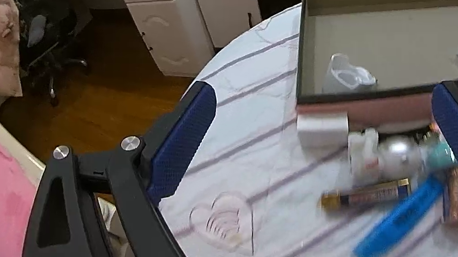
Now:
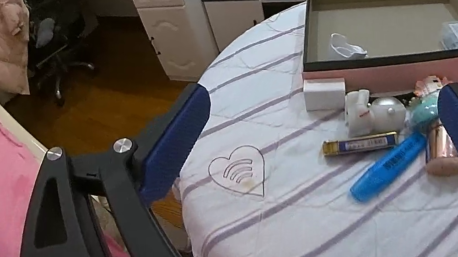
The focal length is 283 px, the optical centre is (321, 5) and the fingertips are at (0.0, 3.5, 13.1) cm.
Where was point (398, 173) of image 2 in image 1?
[409, 228]
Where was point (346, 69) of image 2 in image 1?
[349, 101]
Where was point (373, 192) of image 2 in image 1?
[380, 251]
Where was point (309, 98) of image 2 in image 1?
[304, 137]
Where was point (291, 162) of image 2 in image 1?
[284, 214]
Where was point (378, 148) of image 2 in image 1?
[387, 200]
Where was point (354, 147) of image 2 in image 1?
[359, 201]
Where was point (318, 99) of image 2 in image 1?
[316, 138]
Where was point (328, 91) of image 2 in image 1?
[327, 130]
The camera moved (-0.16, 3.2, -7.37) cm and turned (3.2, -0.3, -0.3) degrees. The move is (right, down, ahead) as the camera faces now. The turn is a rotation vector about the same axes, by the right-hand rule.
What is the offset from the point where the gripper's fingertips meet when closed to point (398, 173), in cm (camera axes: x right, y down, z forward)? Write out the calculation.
Match in image 1: (409, 228)
Lens distortion: too large to triangulate
Depth by eye ≈ 23.4 cm
Right of the camera ≈ 7.5 cm
Down from the camera ≈ 16.5 cm
From the fingertips = (right, down, depth) - fingertips = (7.5, 16.5, 23.4) - (0.0, 3.5, 13.1) = (7.5, 13.0, 10.3) cm
Is that point where the fingertips would close? no
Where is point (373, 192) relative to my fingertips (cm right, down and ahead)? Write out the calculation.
Match in image 1: (380, 251)
Lens distortion: too large to triangulate
Depth by eye ≈ 21.9 cm
Right of the camera ≈ 4.9 cm
Down from the camera ≈ 17.6 cm
From the fingertips = (right, down, depth) - fingertips = (4.9, 17.6, 21.9) - (0.0, 3.5, 13.1) = (4.9, 14.1, 8.8) cm
Is that point where the fingertips would close? no
